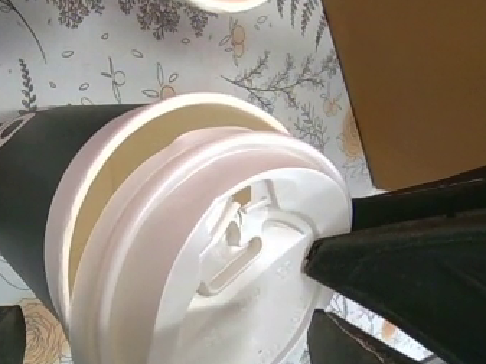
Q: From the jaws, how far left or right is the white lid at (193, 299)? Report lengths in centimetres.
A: 0.7 right
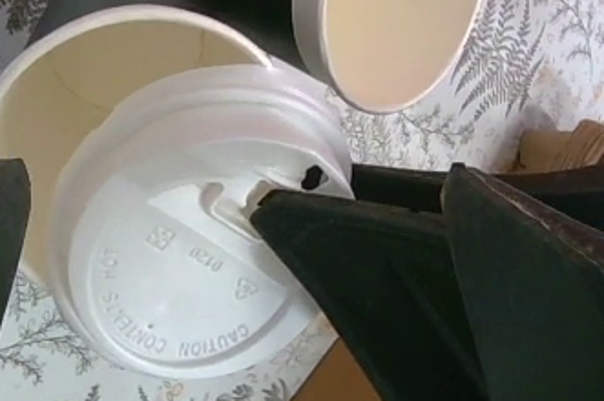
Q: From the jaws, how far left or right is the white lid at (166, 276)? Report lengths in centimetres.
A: 1.9 left
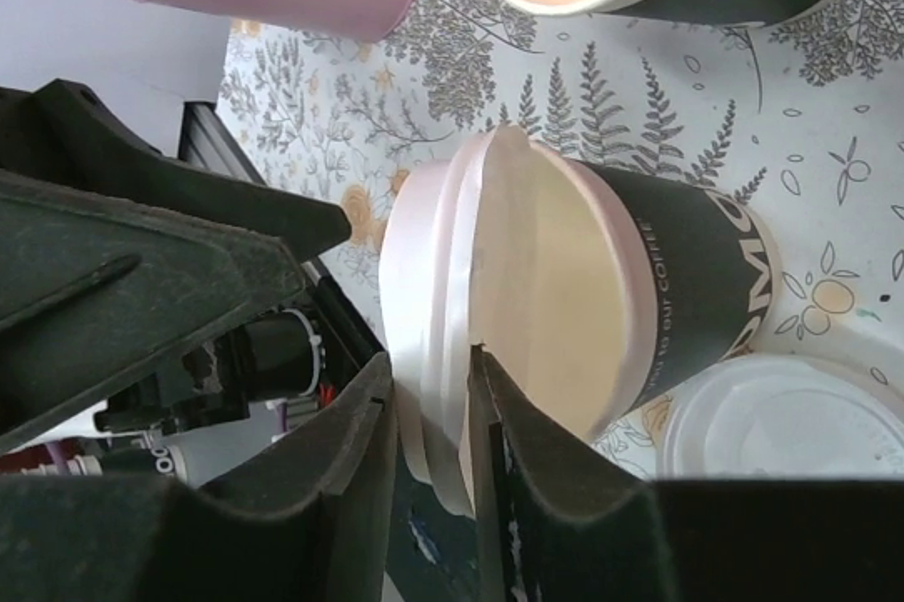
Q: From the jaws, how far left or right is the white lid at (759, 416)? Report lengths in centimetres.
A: 11.3 right
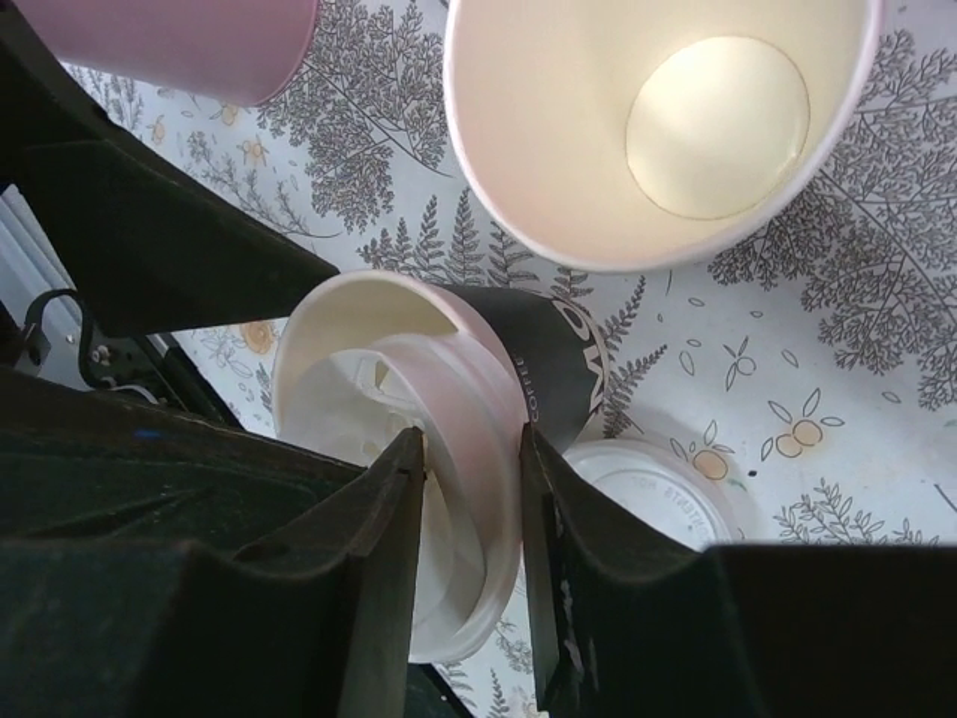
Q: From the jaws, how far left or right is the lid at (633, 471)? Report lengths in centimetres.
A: 6.5 right
